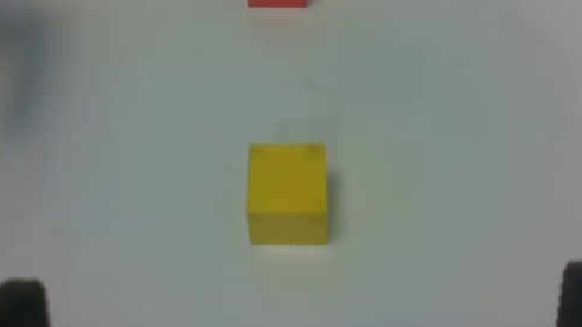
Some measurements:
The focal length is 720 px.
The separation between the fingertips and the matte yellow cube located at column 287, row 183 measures 0.236 metres.
